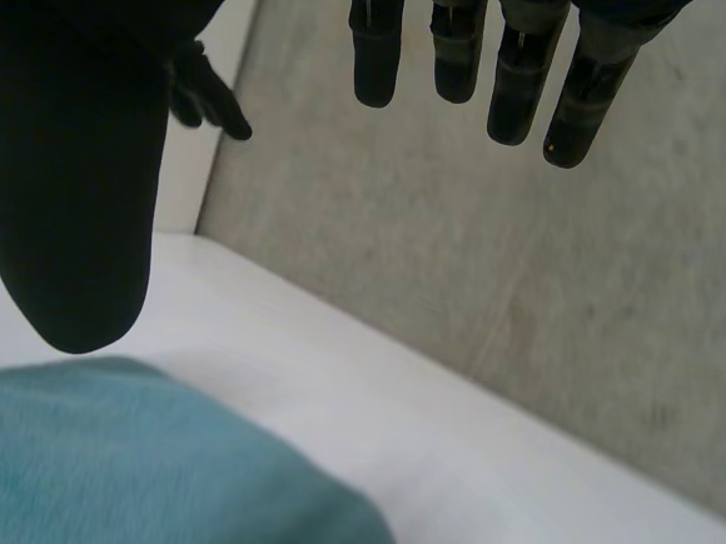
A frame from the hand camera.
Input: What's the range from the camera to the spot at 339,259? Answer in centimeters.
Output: 76.8 cm
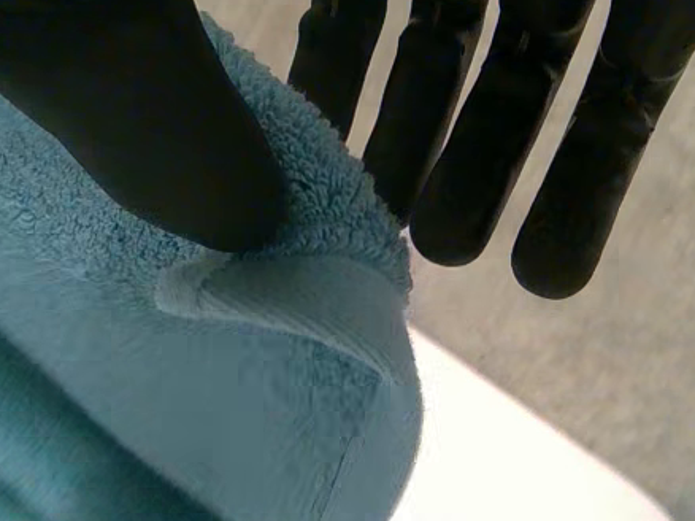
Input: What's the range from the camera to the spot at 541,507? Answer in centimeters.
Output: 47.5 cm
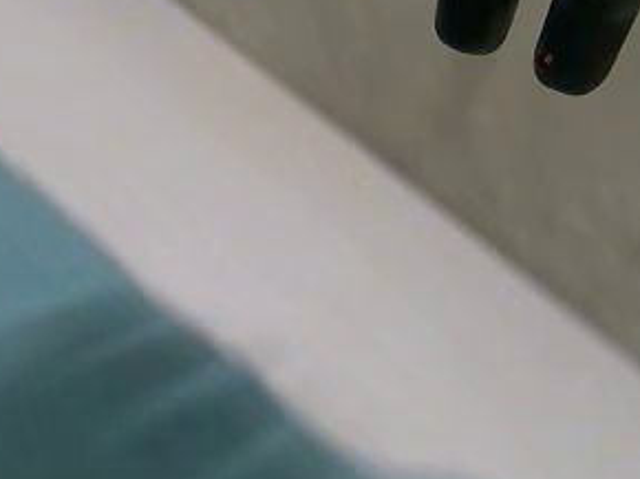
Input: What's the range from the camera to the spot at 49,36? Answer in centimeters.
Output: 55.4 cm
